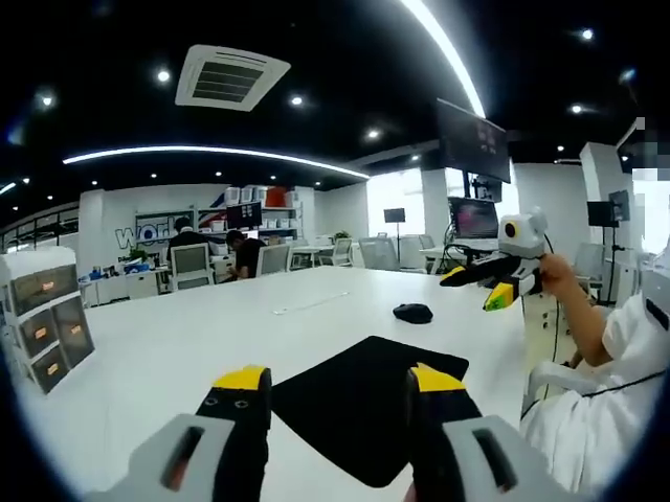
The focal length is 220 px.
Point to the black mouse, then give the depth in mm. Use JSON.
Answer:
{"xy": [412, 313], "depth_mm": 481}

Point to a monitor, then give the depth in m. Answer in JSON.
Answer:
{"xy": [473, 217], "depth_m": 0.972}

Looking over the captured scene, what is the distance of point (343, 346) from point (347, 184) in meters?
6.480

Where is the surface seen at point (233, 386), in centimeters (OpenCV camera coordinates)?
(-5.1, 5.9, 8.7)

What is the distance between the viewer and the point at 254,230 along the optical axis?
3067 mm

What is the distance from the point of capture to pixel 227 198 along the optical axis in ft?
14.803

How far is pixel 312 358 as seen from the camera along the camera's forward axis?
1.176ft

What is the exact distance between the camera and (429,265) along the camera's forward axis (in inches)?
100.47

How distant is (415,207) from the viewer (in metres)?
5.255

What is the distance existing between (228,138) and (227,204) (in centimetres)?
179.5

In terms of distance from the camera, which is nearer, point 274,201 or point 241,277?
point 241,277

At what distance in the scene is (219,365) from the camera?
0.313 meters

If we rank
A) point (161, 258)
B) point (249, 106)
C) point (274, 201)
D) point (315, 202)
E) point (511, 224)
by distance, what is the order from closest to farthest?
point (511, 224), point (249, 106), point (161, 258), point (274, 201), point (315, 202)

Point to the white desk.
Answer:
(157, 356)

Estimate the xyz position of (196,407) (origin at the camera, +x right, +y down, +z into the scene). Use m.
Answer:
(-0.190, 0.189, 0.201)

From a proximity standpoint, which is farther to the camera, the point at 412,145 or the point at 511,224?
the point at 412,145

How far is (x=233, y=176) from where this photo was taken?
482.6 centimetres

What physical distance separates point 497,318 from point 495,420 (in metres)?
0.512

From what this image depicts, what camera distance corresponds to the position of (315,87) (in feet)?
6.927

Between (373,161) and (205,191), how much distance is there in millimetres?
4173
